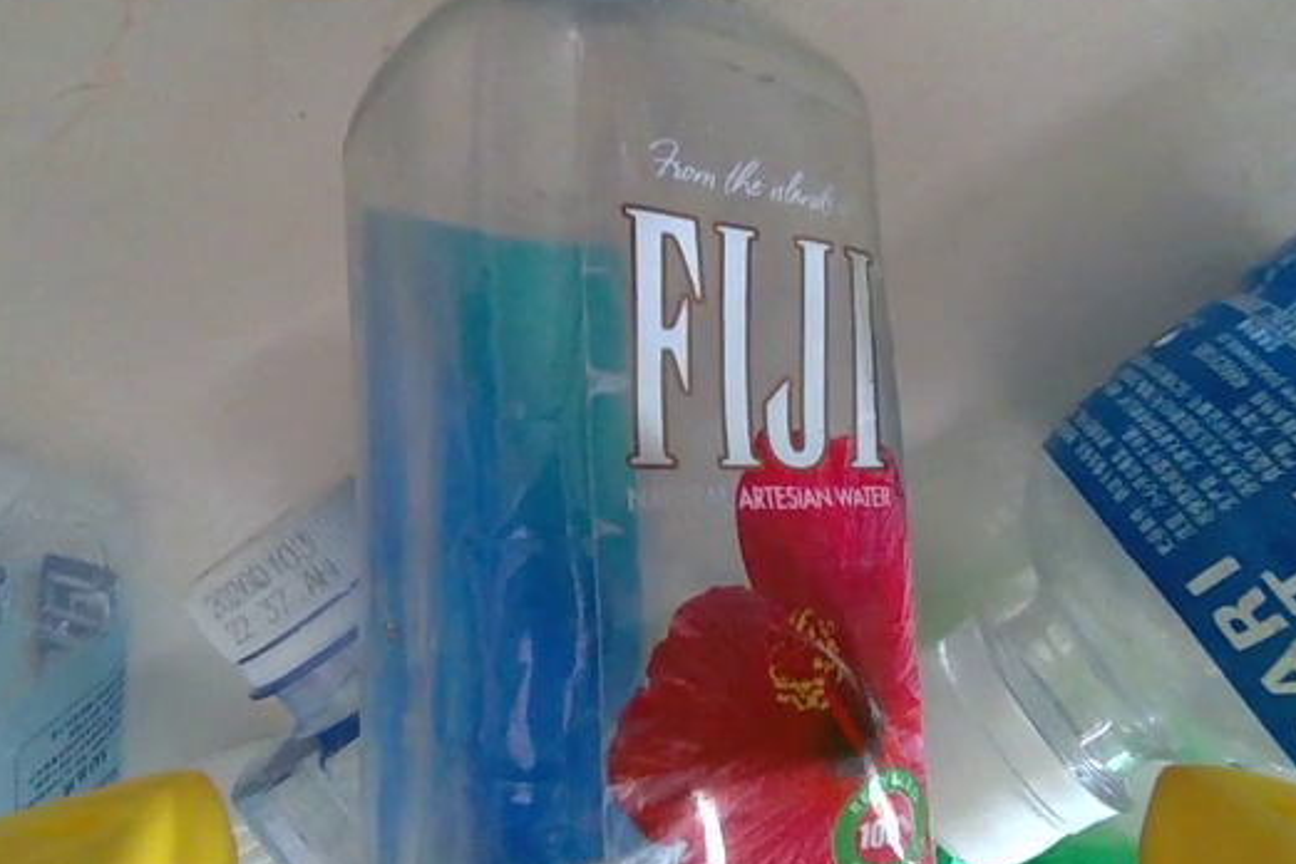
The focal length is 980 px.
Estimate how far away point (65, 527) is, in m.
0.180
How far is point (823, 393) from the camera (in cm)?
9.9
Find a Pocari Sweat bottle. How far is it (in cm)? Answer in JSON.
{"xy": [1287, 535], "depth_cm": 9.7}
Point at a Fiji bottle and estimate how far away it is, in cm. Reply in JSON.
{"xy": [616, 485], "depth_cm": 8.6}
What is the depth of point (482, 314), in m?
0.091
